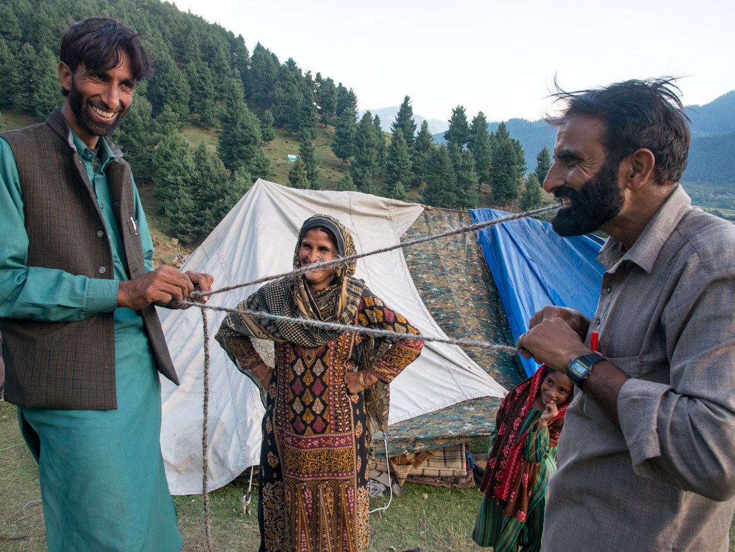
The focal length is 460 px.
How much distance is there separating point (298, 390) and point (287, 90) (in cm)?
4245

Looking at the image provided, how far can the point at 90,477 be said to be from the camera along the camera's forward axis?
1399 mm

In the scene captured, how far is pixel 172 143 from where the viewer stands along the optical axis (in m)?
21.3

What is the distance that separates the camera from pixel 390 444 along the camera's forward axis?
3371mm

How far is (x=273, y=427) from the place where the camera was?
2135 millimetres

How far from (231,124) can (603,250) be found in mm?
29817

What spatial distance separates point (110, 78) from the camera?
147cm

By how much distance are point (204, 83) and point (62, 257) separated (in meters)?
36.1

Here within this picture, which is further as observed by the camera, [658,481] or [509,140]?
[509,140]

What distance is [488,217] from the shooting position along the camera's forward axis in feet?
20.4

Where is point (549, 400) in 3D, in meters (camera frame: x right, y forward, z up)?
(0.84, 2.13, -0.57)

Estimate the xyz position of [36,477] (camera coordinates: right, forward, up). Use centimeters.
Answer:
(-250, 336, -152)

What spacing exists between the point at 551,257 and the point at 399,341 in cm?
410

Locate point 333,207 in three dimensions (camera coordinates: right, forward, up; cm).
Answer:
(-41, 551, 83)

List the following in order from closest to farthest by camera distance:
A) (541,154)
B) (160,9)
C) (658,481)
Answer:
1. (658,481)
2. (541,154)
3. (160,9)

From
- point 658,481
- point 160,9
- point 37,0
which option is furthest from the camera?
point 160,9

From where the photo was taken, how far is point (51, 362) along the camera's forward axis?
53.7 inches

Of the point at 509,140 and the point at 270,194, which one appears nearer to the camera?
the point at 270,194

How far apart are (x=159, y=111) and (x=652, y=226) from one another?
36475 millimetres

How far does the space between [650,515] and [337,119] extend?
43.4 m

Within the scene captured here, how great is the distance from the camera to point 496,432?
7.06ft

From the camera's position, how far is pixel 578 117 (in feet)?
3.81
